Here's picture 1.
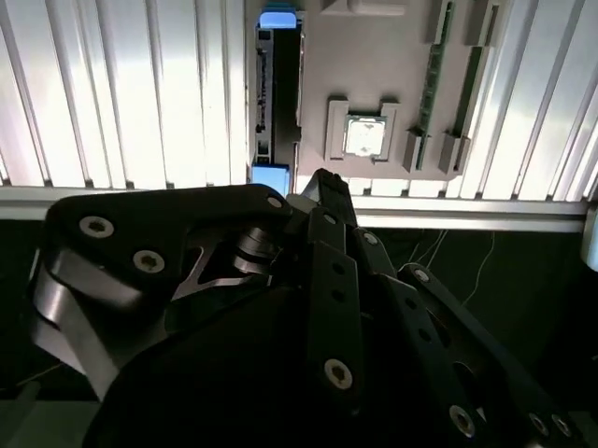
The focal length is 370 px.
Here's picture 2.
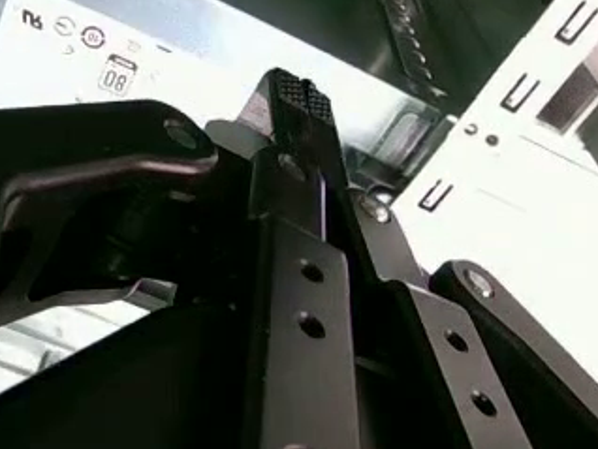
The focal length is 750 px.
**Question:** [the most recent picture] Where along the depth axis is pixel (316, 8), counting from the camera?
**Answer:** About 22.9cm

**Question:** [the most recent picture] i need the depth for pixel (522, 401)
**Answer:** About 10.9cm

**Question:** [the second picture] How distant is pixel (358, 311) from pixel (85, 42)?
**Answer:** About 13.0cm

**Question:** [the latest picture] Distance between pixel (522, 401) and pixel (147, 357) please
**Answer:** About 5.7cm

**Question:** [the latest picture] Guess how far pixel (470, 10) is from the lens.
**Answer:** About 26.6cm

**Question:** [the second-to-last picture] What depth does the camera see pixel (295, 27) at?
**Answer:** About 16.6cm

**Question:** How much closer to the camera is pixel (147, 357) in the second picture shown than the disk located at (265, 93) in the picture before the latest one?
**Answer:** 10.7cm

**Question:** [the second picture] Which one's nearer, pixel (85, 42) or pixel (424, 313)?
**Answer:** Pixel (424, 313)

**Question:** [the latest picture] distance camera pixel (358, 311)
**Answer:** About 11.0cm

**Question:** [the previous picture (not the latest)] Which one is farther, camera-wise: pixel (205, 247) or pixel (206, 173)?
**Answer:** Pixel (206, 173)

